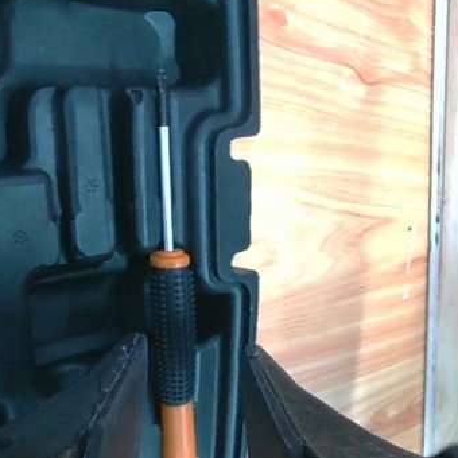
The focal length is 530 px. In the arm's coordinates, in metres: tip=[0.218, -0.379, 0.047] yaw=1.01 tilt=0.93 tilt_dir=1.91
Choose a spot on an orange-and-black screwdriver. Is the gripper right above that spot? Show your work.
Orange-and-black screwdriver: pixel (173, 325)
Where the gripper would land: (178, 348)
Error right in the picture ~ -0.002 m
Error up in the picture ~ 0.007 m
Picture right, in the arm's axes = (cos(yaw), sin(yaw)) = (cos(1.01), sin(1.01)) = (0.532, 0.847)
Picture up, in the arm's axes = (-sin(yaw), cos(yaw)) = (-0.847, 0.532)
Move = error right * picture right + error up * picture up = -0.002 * (0.532, 0.847) + 0.007 * (-0.847, 0.532) = (-0.007, 0.002) m
Target = tip + move = (0.218, -0.379) + (-0.007, 0.002) = (0.211, -0.377) m
Length of the move = sqrt((-0.007)**2 + 0.002**2) = 0.007 m
Lined up (within 0.02 m)? 0.007 < 0.02, so yes
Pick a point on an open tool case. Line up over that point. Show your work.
Open tool case: pixel (26, 136)
Where the gripper would land: (178, 348)
Error right in the picture ~ -0.041 m
Error up in the picture ~ 0.057 m
Picture right, in the arm's axes = (cos(yaw), sin(yaw)) = (cos(1.01), sin(1.01)) = (0.532, 0.847)
Picture up, in the arm's axes = (-sin(yaw), cos(yaw)) = (-0.847, 0.532)
Move = error right * picture right + error up * picture up = -0.041 * (0.532, 0.847) + 0.057 * (-0.847, 0.532) = (-0.070, -0.004) m
Target = tip + move = (0.218, -0.379) + (-0.070, -0.004) = (0.148, -0.383) m
Length of the move = sqrt((-0.070)**2 + (-0.004)**2) = 0.070 m
Lined up already (within 0.02 m)? 0.070 >= 0.02, so no
